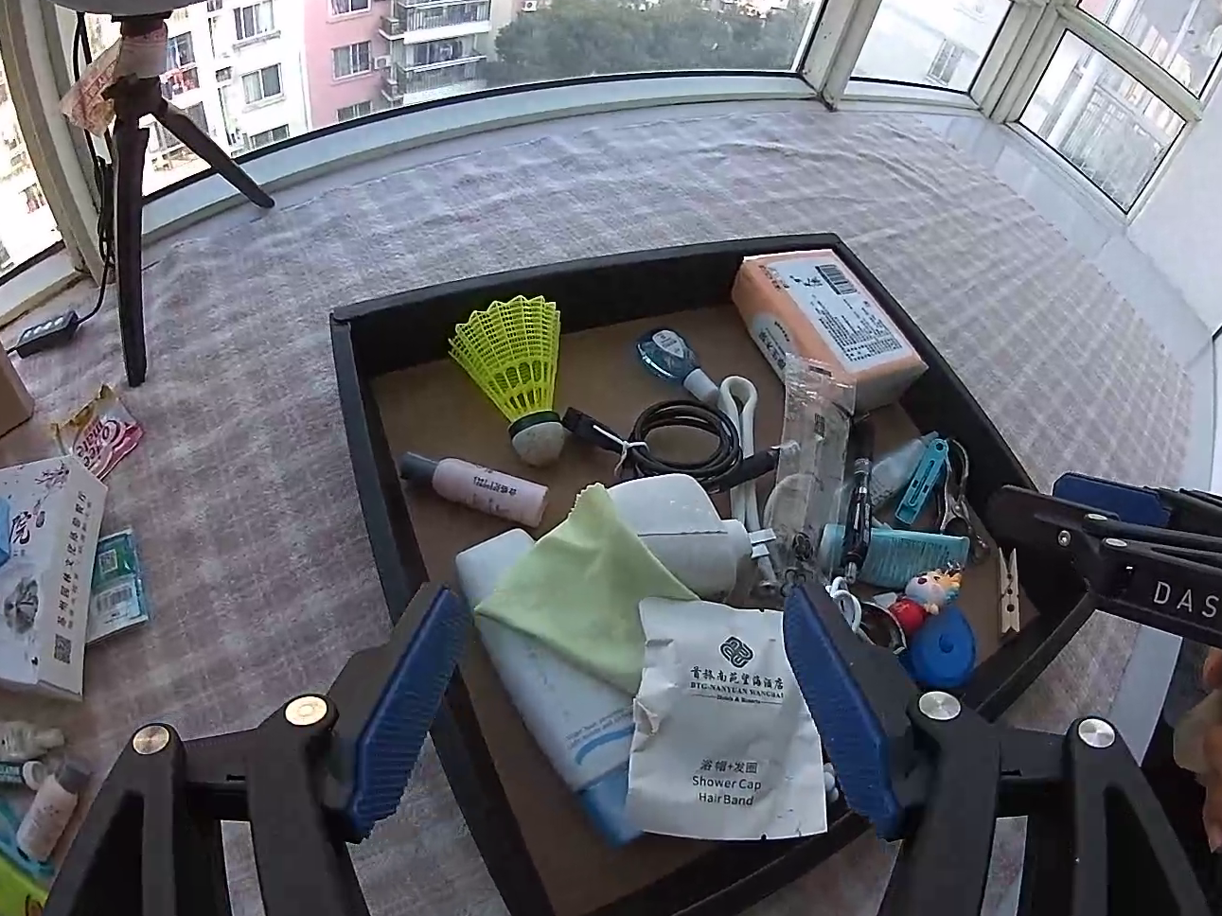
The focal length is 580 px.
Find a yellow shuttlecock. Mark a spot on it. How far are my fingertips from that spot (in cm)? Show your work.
Where the fingertips would meet: at (622, 587), depth ≈ 13.1 cm
Yellow shuttlecock: at (508, 343), depth ≈ 28.1 cm
Ahead = object depth − fingertip depth = 28.1 − 13.1 = 15.0 cm
Right of the fingertips ≈ -5.6 cm
Down from the fingertips ≈ -8.0 cm
Total distance = √(ahead² + right² + down²) = √(15.0² + (-5.6)² + (-8.0)²) = 17.9 cm
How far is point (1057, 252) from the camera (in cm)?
64.1
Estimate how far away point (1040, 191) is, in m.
0.794
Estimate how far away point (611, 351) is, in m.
0.348
